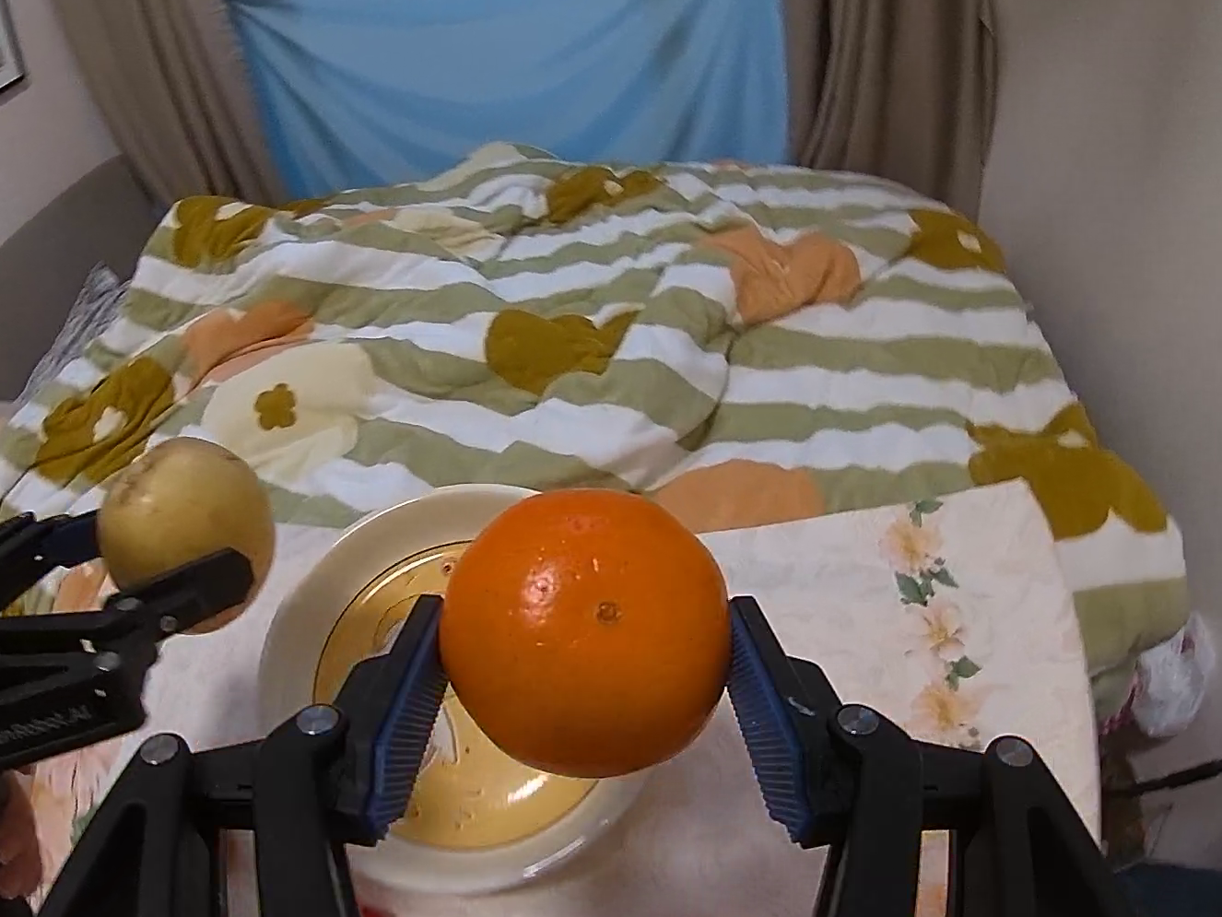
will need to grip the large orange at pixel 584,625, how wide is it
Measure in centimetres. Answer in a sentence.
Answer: The large orange at pixel 584,625 is approximately 5.2 centimeters in width.
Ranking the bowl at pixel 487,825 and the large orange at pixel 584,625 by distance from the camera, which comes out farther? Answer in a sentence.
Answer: For the bowl at pixel 487,825 versus the large orange at pixel 584,625, the deeper object is the bowl.
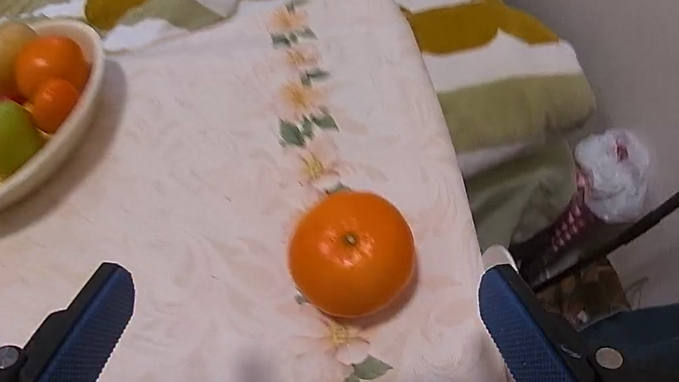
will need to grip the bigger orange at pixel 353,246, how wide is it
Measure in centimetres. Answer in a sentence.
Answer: The bigger orange at pixel 353,246 is approximately 5.6 centimeters in width.
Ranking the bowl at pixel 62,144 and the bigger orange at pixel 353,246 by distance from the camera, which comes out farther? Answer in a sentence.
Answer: For the bowl at pixel 62,144 versus the bigger orange at pixel 353,246, the deeper object is the bowl.
